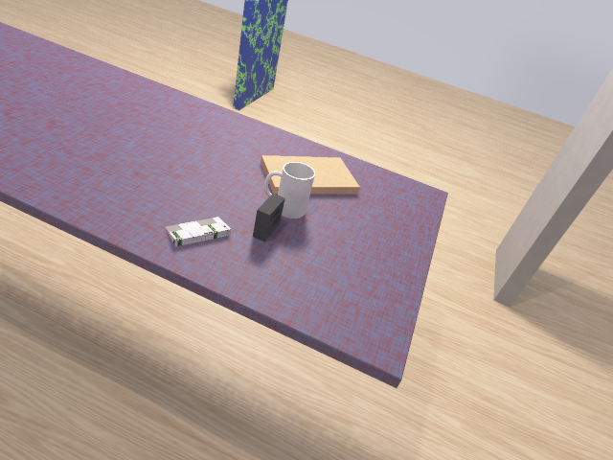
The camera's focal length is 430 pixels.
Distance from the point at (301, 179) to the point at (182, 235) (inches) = 11.4
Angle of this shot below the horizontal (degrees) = 37
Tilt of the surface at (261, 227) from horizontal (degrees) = 90
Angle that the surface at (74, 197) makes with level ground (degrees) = 0
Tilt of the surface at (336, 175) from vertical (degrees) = 90
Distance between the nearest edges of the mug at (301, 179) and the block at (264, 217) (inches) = 1.4
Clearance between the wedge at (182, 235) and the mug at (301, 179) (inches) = 5.2
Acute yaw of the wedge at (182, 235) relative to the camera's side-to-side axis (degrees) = 32
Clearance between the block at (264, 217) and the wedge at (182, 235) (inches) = 1.9
